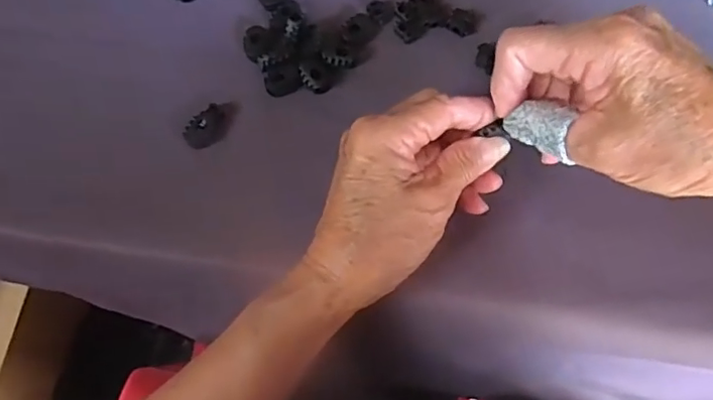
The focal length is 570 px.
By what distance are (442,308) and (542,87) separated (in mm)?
133

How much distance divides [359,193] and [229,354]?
0.095 metres

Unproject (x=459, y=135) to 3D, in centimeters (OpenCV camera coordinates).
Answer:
(5.6, -3.5, 30.9)

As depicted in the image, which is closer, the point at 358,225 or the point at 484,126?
the point at 358,225

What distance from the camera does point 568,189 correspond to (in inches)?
12.45

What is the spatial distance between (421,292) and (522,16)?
0.191 m

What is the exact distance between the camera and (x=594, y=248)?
0.319 metres

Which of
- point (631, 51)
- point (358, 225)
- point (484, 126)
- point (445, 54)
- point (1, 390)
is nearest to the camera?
point (631, 51)

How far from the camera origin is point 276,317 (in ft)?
0.860

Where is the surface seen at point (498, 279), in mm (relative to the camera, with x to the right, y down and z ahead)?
(79, 44, 323)

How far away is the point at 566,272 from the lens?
0.322m

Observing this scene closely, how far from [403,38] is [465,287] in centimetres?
15.9

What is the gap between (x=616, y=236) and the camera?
31.7 cm

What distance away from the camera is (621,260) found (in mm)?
318

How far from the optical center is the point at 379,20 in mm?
360

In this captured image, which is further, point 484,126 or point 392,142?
point 484,126

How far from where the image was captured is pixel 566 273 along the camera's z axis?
32.2 centimetres

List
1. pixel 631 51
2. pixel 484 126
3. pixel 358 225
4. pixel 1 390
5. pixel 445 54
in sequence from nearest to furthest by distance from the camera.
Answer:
1. pixel 631 51
2. pixel 358 225
3. pixel 484 126
4. pixel 445 54
5. pixel 1 390

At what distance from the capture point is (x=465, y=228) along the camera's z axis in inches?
12.54

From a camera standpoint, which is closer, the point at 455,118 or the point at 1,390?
the point at 455,118

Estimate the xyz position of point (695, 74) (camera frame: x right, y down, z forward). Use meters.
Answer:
(0.133, -0.050, 0.225)

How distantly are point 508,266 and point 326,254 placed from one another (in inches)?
4.49

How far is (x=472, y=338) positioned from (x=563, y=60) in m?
0.172
